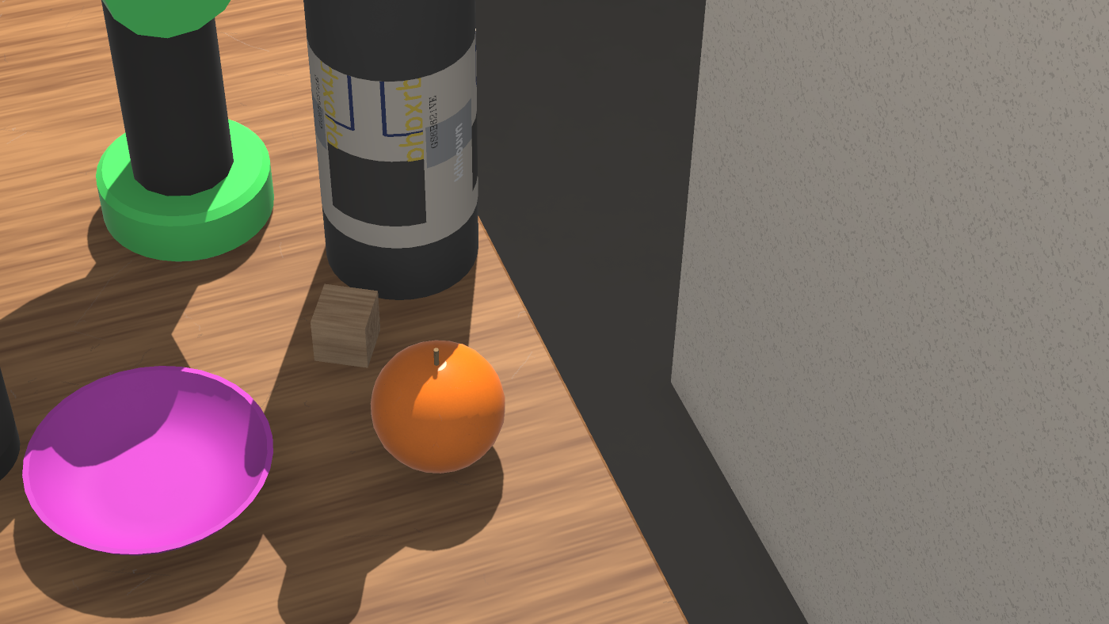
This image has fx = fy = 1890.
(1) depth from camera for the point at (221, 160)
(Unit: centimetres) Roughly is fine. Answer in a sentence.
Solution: The point at (221, 160) lies at roughly 107 cm from the camera.
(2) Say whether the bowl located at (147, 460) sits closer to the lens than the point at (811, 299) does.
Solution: yes
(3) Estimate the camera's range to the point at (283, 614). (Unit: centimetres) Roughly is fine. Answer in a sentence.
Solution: Measured from the camera, the point at (283, 614) is 91 cm away.
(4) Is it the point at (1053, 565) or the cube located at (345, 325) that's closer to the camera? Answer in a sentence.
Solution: Looking at the point at (1053, 565) and the cube located at (345, 325), what sits nearer the lens is the cube located at (345, 325).
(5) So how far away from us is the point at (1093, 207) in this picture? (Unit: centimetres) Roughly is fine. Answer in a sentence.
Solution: From the lens, the point at (1093, 207) is about 110 cm away.
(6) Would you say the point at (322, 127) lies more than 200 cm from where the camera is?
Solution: no
